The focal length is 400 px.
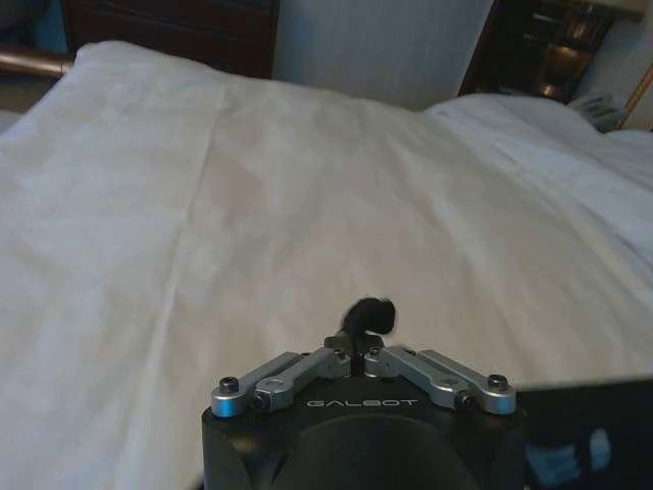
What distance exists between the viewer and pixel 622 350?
465 mm

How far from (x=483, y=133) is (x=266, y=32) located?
5.812 ft

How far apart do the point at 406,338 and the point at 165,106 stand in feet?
2.156

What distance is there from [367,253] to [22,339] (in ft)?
1.192

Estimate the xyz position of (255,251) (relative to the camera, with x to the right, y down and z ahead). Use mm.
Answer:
(-83, 3, 471)

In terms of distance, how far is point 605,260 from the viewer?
65.0 cm

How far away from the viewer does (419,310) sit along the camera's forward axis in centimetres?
45.0

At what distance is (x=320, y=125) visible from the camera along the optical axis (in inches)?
34.67

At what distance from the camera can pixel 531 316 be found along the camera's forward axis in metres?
0.481

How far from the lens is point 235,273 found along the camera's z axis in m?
0.432

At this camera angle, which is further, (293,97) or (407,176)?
(293,97)

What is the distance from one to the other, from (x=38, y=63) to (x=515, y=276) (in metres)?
1.253

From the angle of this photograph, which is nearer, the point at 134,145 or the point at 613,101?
the point at 134,145

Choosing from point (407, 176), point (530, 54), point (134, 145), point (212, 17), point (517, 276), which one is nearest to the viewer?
point (517, 276)

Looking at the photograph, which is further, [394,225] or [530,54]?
[530,54]

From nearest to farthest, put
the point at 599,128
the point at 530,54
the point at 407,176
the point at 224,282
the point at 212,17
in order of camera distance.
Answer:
the point at 224,282 < the point at 407,176 < the point at 599,128 < the point at 212,17 < the point at 530,54

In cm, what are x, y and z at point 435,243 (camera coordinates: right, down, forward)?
(15.5, -0.8, 57.6)

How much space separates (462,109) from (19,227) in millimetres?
1185

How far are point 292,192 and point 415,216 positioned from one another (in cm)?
19.6

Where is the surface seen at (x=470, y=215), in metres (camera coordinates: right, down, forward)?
(0.238, -0.054, 0.664)

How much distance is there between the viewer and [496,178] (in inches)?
33.73

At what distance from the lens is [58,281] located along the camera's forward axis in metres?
0.374

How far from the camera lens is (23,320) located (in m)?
0.332
